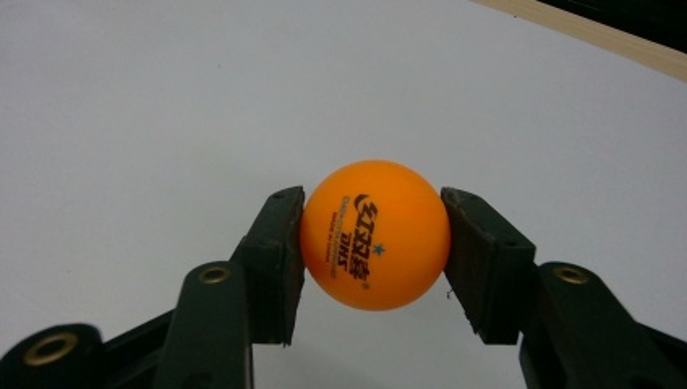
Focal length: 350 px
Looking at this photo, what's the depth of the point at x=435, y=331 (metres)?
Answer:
0.180 m
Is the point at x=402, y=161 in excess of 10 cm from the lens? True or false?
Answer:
True
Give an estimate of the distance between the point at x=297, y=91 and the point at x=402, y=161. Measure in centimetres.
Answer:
9.2 cm
